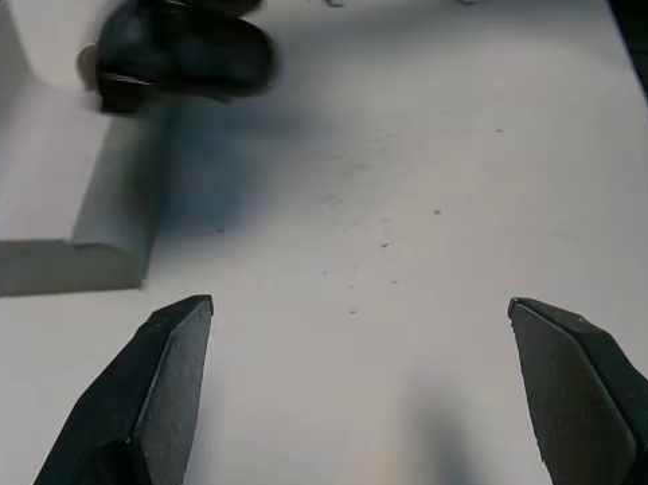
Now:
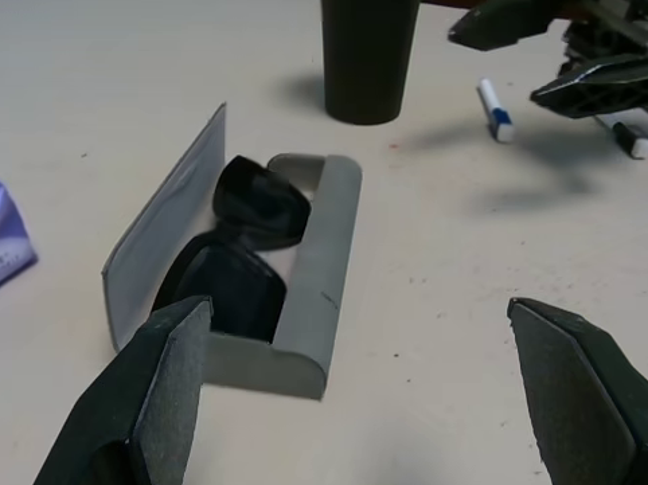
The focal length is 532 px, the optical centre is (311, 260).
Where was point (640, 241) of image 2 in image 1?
[465, 84]
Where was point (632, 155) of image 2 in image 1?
[463, 0]
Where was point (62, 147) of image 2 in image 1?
out of view
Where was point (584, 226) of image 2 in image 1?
[412, 78]
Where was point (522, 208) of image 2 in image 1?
[352, 70]
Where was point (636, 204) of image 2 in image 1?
[464, 49]
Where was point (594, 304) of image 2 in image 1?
[417, 150]
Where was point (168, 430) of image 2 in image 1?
on the gripper
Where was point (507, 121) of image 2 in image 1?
out of view
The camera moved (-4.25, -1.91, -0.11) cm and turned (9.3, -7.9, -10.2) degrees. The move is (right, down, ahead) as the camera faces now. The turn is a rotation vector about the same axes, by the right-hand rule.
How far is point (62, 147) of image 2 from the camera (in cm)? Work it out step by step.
In image 1: out of view, so can't triangulate
Depth: about 36.9 cm
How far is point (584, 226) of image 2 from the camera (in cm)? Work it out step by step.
In image 1: (412, 78)
Lens distortion: small
With the camera's turn undone = (412, 78) rotated by (-9.3, 7.9, 10.2) degrees = (508, 192)
Parallax in x = 508 - 584 = -76 px
Pixels from centre = 508 - 311 = 197 px
Depth = (focal length * move right - pixels from centre * move ahead) / parallax = (532 * (-4.25) - 197 * (-0.11)) / (-76) = (-2261 - (-21.67)) / (-76) = -2239.33 / (-76) = 29.5 cm
